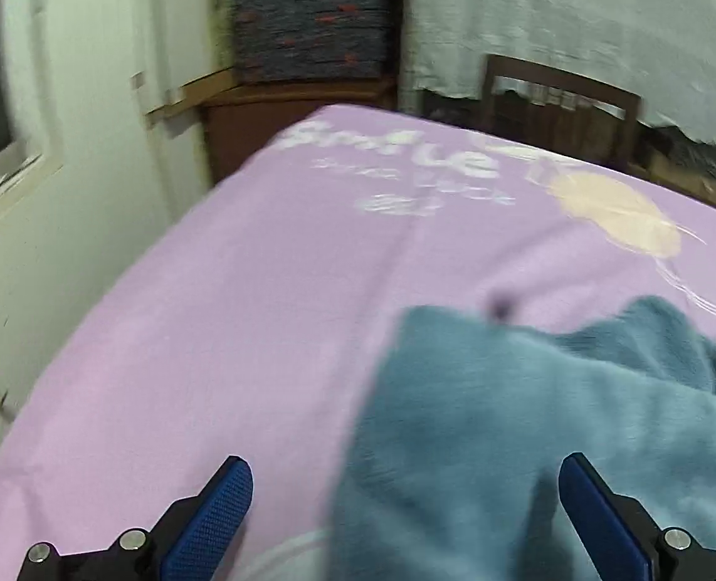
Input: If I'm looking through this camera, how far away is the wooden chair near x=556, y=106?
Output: 72 centimetres.
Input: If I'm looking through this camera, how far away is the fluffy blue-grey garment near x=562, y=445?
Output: 12 centimetres.
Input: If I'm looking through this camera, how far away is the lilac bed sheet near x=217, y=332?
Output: 21 centimetres.
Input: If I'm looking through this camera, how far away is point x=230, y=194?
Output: 34 centimetres.
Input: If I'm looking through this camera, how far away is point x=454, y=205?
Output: 31 centimetres.
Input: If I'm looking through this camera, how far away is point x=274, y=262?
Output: 26 centimetres.
